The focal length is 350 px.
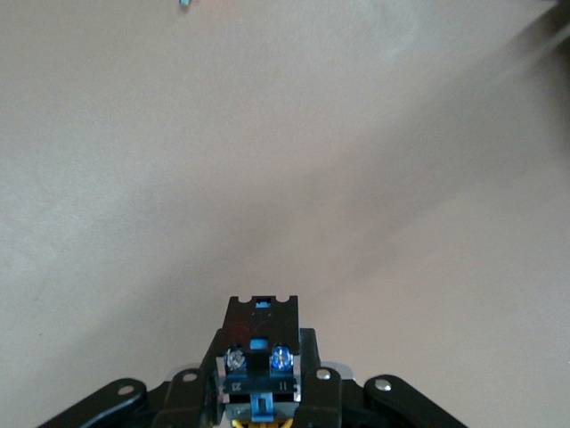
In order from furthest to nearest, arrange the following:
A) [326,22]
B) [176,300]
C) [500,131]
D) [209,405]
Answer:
[176,300]
[500,131]
[326,22]
[209,405]

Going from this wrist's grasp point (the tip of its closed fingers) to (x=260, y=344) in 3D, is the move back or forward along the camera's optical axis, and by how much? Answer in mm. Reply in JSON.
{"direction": "back", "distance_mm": 48}

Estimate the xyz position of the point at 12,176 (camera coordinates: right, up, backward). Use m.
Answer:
(-0.189, 0.029, -0.235)

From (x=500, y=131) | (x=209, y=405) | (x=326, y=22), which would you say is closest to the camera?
(x=209, y=405)

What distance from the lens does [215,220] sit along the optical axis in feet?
0.819

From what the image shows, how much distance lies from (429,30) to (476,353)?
0.259m

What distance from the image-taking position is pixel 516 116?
0.235m

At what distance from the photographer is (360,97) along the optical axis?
228 mm

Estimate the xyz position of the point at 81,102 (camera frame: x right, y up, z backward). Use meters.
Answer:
(-0.134, 0.075, -0.222)

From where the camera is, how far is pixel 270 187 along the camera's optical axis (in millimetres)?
244

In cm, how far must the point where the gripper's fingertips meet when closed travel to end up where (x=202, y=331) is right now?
13.1

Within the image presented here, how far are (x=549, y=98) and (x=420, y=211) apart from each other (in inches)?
4.44

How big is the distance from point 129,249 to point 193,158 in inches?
3.34

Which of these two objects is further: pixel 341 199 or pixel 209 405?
pixel 341 199

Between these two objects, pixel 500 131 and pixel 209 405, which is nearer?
pixel 209 405

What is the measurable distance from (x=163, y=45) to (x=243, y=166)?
3.51 inches

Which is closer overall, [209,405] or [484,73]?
[209,405]

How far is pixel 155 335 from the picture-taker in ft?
0.911

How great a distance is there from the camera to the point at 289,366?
0.368ft

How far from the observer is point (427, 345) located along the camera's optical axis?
0.953 ft

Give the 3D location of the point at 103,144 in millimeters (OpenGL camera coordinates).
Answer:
(-124, 49, -230)

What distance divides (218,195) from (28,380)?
0.753 ft

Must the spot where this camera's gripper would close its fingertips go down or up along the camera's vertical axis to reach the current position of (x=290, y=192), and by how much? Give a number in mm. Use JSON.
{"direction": "up", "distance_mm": 81}

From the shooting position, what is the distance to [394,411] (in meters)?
0.097

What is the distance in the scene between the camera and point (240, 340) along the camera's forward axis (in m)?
0.119

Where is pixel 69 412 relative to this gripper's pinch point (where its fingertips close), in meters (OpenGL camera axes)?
(-0.052, 0.007, 0.067)

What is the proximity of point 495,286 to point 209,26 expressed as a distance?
284mm
